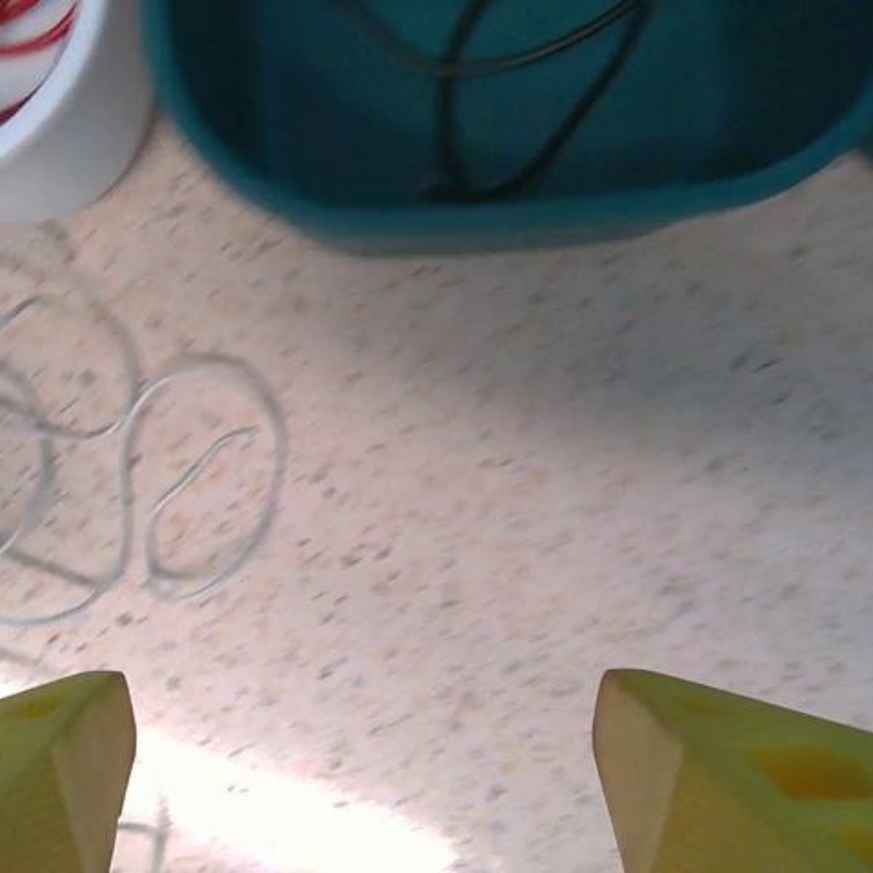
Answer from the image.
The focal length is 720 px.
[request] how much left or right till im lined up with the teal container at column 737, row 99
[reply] 10.5 cm to the right
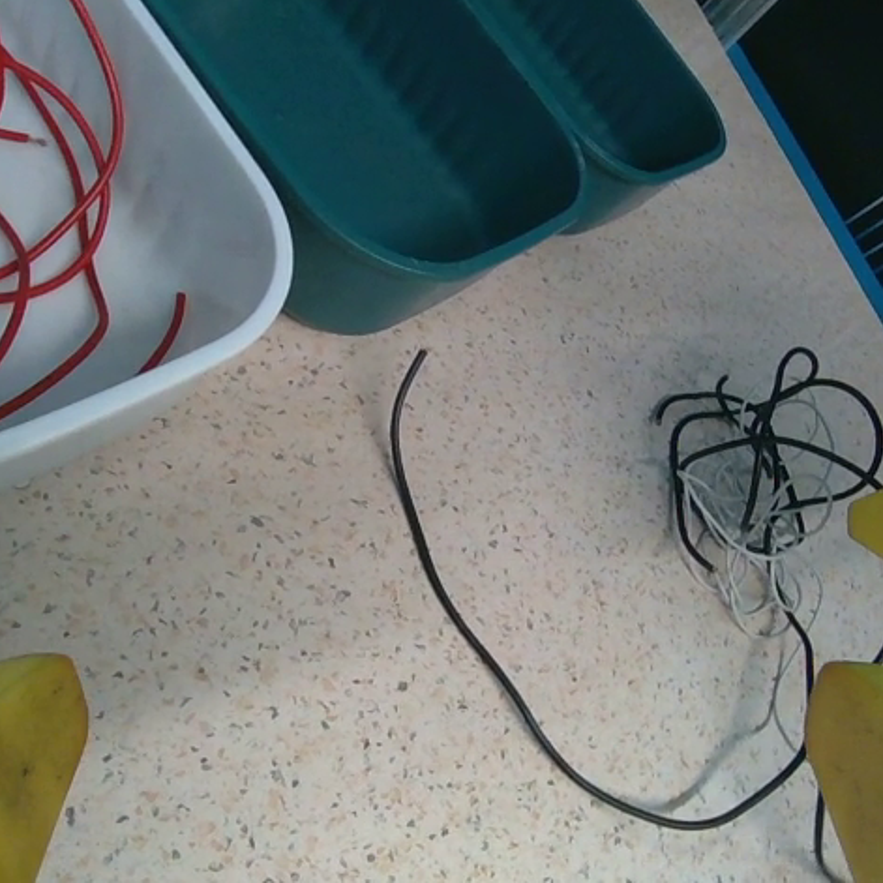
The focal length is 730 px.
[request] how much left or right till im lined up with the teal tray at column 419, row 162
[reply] 1.4 cm to the left
